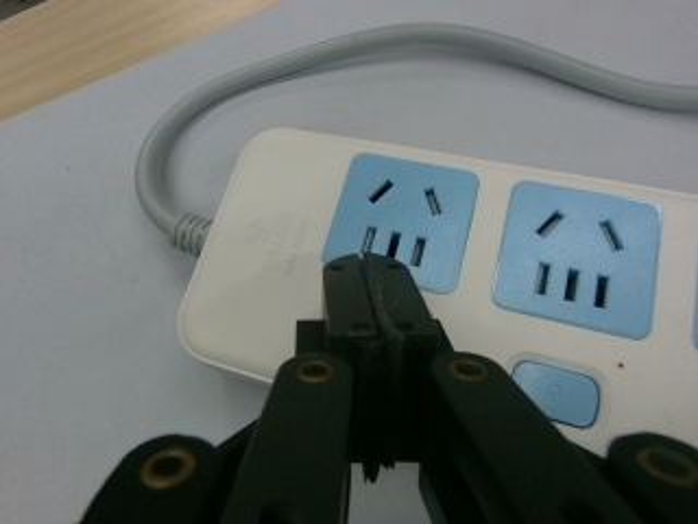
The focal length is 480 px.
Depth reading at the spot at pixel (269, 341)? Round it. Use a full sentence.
The z-distance from the camera to the spot at pixel (269, 341) is 12 cm.
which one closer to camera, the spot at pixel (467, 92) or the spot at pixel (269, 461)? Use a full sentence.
The nearer to the camera, of the spot at pixel (467, 92) and the spot at pixel (269, 461), is the spot at pixel (269, 461).
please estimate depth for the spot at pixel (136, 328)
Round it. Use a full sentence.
Along the camera's viewing axis, the spot at pixel (136, 328) is 15 cm out.
